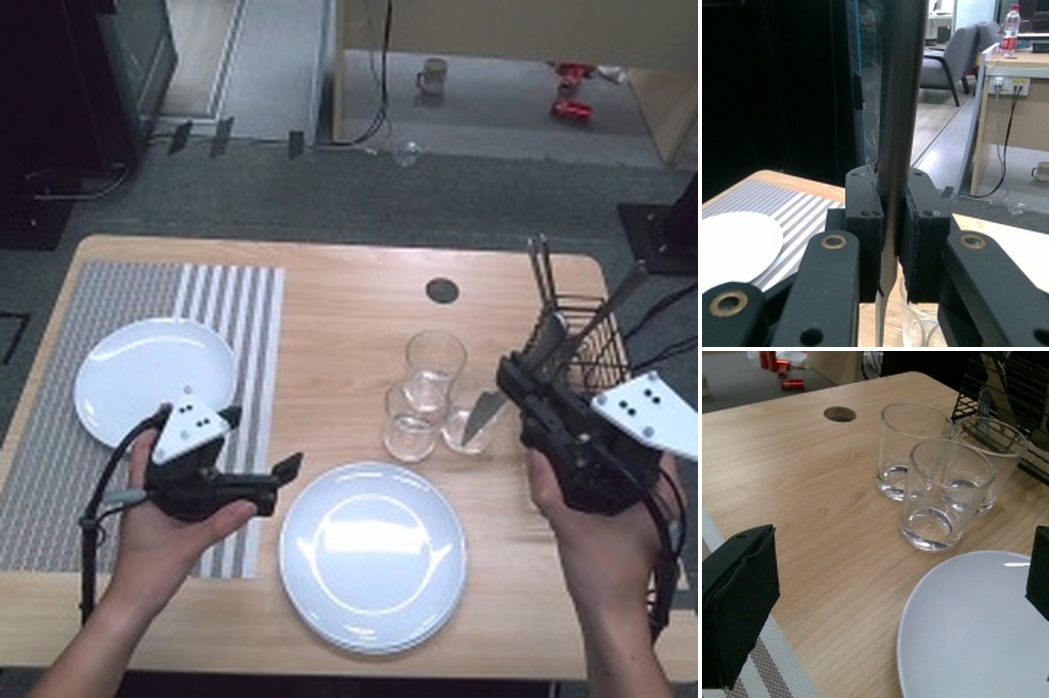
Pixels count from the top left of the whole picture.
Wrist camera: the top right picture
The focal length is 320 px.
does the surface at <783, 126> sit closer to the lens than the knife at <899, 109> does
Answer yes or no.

no

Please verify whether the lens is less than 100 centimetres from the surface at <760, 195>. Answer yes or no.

yes

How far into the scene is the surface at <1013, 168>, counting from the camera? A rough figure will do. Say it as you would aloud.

two hundred twelve centimetres

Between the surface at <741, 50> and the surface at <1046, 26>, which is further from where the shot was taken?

the surface at <1046, 26>

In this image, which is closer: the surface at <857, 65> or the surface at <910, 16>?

the surface at <910, 16>

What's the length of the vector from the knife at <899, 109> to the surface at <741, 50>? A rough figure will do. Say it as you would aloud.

one hundred sixty-one centimetres

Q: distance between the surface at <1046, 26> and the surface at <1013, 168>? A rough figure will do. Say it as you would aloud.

eighty-six centimetres

